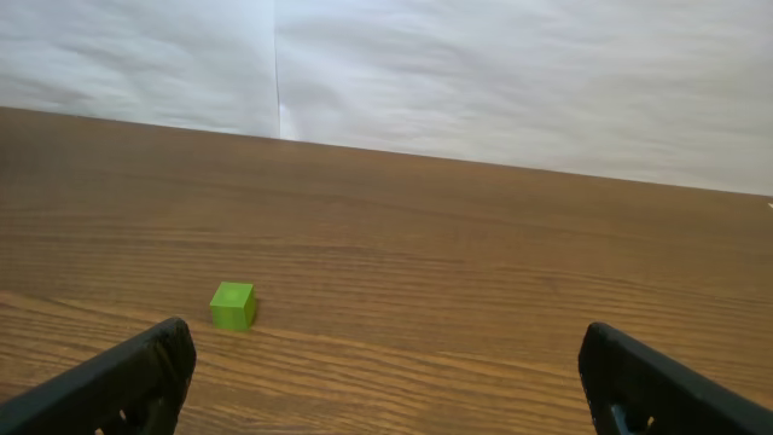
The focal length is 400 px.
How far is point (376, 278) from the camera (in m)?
0.380
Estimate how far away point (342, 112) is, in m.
0.610
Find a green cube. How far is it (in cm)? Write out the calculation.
Pixel: (232, 306)
Endpoints: (233, 283), (233, 329)
Apparent span = 329 - 283 = 46 px
Physical span ≈ 3.6 cm
Depth = focal length · physical span / apparent span = 400 · 3.6 / 46 = 31.3 cm
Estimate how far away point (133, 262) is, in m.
0.372
